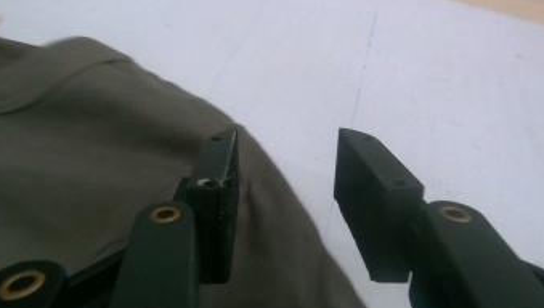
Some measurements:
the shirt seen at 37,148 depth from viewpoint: 5.7 inches.
